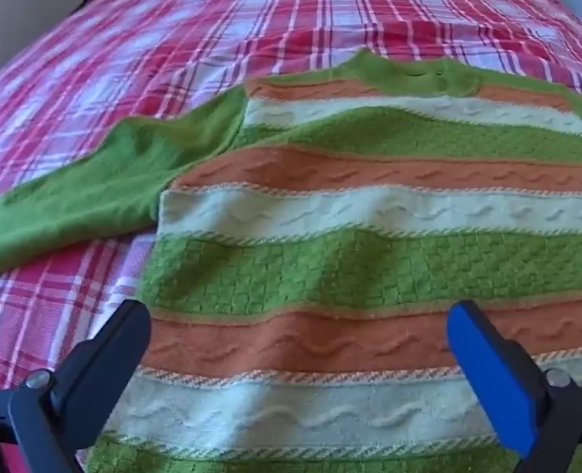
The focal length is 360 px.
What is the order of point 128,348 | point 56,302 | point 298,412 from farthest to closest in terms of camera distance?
1. point 56,302
2. point 298,412
3. point 128,348

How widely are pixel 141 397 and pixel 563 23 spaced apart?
0.79 m

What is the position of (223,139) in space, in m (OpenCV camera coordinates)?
(-0.056, -0.079, 0.281)

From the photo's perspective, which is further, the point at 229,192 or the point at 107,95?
the point at 107,95

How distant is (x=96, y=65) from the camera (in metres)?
0.45

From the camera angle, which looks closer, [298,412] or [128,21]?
[298,412]

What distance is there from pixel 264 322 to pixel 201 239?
0.07 meters

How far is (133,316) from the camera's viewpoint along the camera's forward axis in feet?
0.33

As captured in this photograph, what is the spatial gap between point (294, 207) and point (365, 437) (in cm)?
14.0

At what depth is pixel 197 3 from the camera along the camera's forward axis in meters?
0.59

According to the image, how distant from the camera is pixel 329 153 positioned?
245 mm

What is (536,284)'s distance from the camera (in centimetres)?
16.1

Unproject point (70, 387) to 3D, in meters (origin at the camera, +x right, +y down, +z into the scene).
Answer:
(-0.052, 0.037, 0.067)

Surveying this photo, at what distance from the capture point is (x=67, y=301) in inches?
8.18

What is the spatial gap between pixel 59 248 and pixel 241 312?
165 mm

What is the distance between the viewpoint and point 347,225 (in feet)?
0.66

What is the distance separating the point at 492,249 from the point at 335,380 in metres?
0.11

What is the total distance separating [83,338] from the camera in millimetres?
193

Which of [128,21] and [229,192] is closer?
[229,192]

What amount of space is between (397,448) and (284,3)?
0.62 m

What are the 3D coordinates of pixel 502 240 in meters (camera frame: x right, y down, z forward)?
(0.123, 0.005, 0.181)

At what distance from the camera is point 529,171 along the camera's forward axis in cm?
21.4

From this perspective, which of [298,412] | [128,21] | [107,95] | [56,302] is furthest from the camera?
[128,21]
